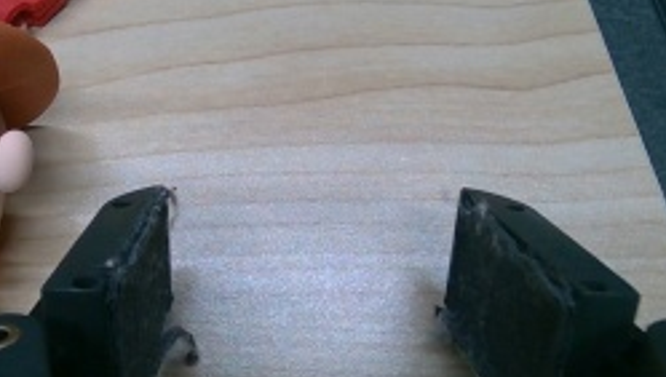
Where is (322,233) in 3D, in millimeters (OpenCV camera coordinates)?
(-2, 9, 116)

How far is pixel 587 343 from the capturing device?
69 millimetres

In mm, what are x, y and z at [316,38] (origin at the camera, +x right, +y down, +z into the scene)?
(-4, -37, 145)

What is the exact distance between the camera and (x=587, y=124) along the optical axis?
138 millimetres

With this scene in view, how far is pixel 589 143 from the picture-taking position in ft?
0.445

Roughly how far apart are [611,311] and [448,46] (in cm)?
9.4

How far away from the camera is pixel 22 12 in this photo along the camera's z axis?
134mm

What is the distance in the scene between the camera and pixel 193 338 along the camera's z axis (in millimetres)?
102

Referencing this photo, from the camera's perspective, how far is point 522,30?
153 mm

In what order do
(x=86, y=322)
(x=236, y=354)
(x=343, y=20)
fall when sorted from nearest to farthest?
(x=86, y=322), (x=236, y=354), (x=343, y=20)

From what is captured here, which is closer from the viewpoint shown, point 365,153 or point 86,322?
point 86,322

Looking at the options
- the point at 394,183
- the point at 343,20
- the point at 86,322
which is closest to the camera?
the point at 86,322

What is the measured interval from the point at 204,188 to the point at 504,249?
0.207 feet

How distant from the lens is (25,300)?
0.333 ft

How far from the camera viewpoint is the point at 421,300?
0.111 metres

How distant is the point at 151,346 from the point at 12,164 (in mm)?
49

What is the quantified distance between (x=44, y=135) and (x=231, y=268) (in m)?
0.053

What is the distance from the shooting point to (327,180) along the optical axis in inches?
4.85

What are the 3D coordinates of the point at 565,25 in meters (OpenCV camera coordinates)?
(0.058, -0.041, 0.155)

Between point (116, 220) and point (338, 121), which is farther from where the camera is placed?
point (338, 121)

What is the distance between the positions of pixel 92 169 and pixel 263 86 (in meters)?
0.043

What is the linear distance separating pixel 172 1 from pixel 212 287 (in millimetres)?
80

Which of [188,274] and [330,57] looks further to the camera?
[330,57]
